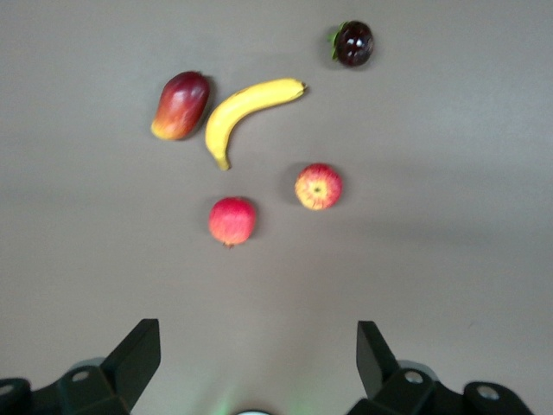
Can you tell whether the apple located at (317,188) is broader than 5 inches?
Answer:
no
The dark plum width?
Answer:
2.2 inches
